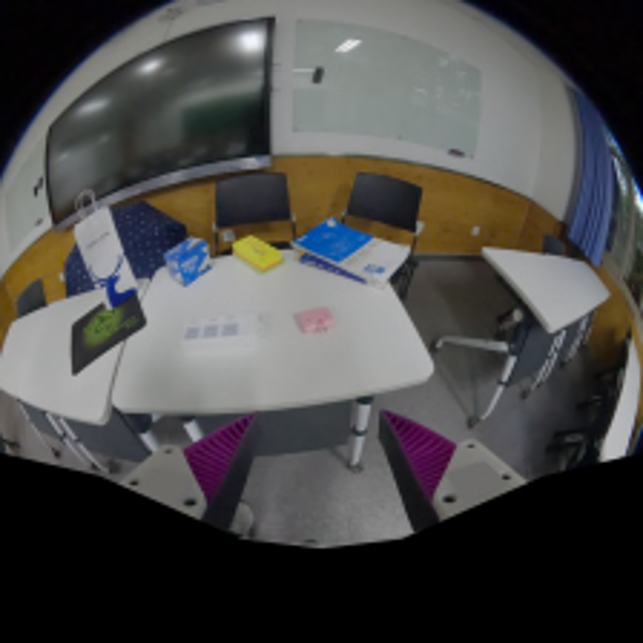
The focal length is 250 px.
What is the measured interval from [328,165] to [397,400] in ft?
5.007

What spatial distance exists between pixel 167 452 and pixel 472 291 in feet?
7.849

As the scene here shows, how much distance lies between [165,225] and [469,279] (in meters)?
2.508

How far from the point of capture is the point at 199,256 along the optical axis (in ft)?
2.072

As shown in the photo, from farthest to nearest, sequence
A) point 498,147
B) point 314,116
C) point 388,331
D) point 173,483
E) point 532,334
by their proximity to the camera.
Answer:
point 498,147, point 314,116, point 532,334, point 388,331, point 173,483

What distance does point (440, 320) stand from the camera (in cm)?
169.9

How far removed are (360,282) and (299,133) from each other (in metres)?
1.244

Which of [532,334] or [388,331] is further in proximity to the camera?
[532,334]

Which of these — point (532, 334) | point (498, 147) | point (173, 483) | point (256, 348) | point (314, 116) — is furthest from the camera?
point (498, 147)

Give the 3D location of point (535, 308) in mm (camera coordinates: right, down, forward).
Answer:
(785, -44, 665)

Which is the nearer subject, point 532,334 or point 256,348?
point 256,348

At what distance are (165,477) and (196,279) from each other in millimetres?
682

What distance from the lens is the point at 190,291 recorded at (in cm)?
62.0

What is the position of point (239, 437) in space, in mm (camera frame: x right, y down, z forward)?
(-46, 65, 123)

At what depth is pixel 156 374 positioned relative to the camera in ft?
1.434

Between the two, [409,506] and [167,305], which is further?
[167,305]

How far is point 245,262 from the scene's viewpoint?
70.8cm

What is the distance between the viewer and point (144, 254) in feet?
3.370

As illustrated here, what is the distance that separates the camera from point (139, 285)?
634mm

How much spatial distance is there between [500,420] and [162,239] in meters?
2.245

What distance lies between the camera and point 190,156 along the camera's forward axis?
3.582ft

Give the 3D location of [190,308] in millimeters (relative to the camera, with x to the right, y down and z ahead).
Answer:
(-331, -31, 575)

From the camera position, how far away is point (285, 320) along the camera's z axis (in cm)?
56.3
